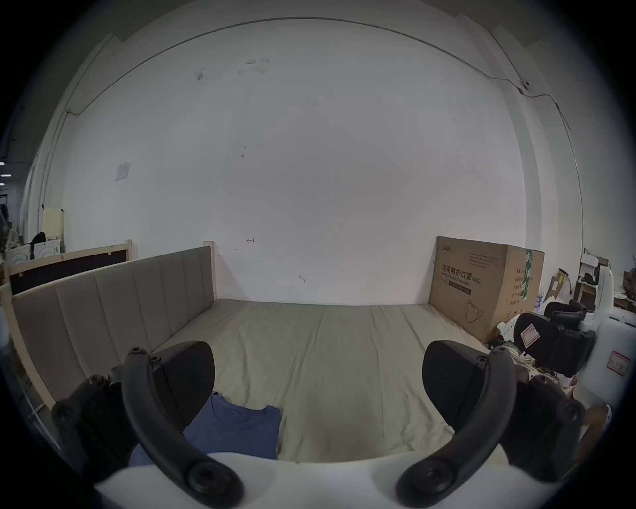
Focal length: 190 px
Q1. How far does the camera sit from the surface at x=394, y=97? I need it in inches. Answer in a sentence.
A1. From the viewpoint of this photo, the surface at x=394, y=97 is 39.0 inches away.

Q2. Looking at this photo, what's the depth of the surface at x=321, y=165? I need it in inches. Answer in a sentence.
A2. Relative to the camera, the surface at x=321, y=165 sits at a depth of 42.3 inches.

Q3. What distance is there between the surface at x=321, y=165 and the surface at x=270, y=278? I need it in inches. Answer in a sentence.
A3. The direct distance between the surface at x=321, y=165 and the surface at x=270, y=278 works out to 30.6 inches.

